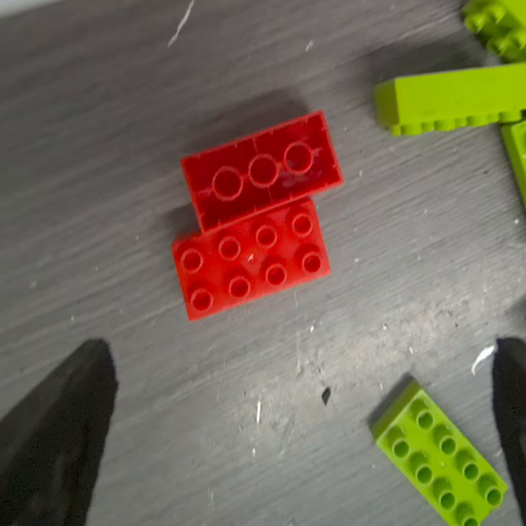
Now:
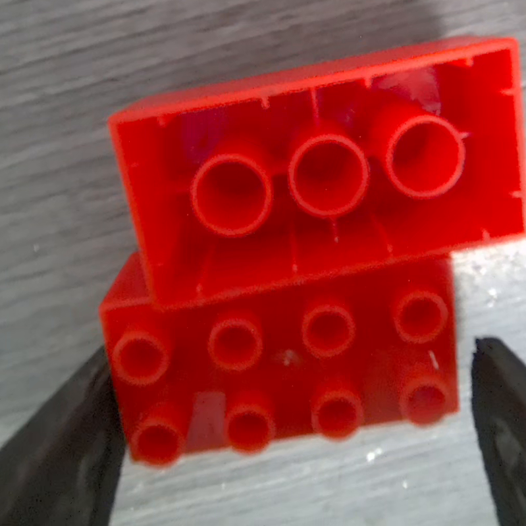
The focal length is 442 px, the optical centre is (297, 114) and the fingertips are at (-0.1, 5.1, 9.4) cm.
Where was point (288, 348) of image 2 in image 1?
[252, 249]
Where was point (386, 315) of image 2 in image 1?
[288, 226]
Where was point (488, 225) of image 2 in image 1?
[326, 180]
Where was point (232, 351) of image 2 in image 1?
[228, 252]
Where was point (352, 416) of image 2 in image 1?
[282, 275]
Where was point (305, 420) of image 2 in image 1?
[262, 280]
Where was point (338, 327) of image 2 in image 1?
[270, 235]
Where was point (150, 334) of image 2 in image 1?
[196, 249]
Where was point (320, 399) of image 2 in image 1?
[267, 269]
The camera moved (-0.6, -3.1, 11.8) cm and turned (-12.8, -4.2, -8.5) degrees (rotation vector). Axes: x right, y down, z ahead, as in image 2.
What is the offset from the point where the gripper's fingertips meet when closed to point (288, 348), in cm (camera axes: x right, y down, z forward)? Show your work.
In image 1: (252, 249)
Lens distortion: small
Without the rotation = (252, 249) rotated by (12.8, 4.2, 8.5) degrees = (274, 141)
Parallax in y = 141 - 348 = -207 px
Pixels from centre = 141 - 114 = 27 px
Depth = (focal length * move down - pixels from centre * move ahead) / parallax = (442 * (-3.1) - 27 * 11.8) / (-207) = (-1370.2 - 318.6) / (-207) = -1688.8 / (-207) = 8.2 cm
Right of the camera ≈ -0.2 cm
Down from the camera ≈ 4.0 cm
Offset = (right, down, depth) - fingertips = (-0.2, 4.0, 8.2) - (-0.1, 5.1, 9.4) = (-0.1, -1.1, -1.2) cm
If I closed now, would that point be between the fingertips? maybe
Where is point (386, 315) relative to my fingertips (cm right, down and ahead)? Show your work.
In image 1: (288, 226)
Lens distortion: small
Without the rotation = (288, 226) rotated by (12.8, 4.2, 8.5) degrees = (311, 125)
Parallax in y = 125 - 315 = -190 px
Pixels from centre = 125 - 114 = 11 px
Depth = (focal length * move down - pixels from centre * move ahead) / parallax = (442 * (-3.1) - 11 * 11.8) / (-190) = (-1370.2 - 129.8) / (-190) = -1500 / (-190) = 7.9 cm
Right of the camera ≈ 1.6 cm
Down from the camera ≈ 3.3 cm
Offset = (right, down, depth) - fingertips = (1.6, 3.3, 7.9) - (-0.1, 5.1, 9.4) = (1.7, -1.8, -1.5) cm
If I closed now, would that point be between the fingertips? no
